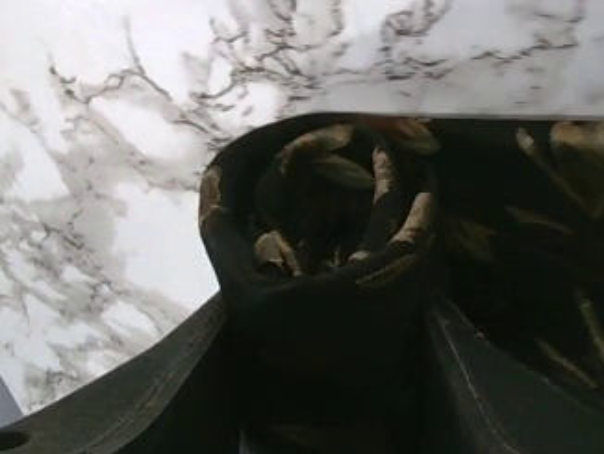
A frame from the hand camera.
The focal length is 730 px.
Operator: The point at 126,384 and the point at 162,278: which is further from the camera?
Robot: The point at 162,278
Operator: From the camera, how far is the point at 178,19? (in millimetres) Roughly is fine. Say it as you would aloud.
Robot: Two hundred nine millimetres
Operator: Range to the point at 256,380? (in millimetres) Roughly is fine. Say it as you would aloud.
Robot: One hundred thirty millimetres
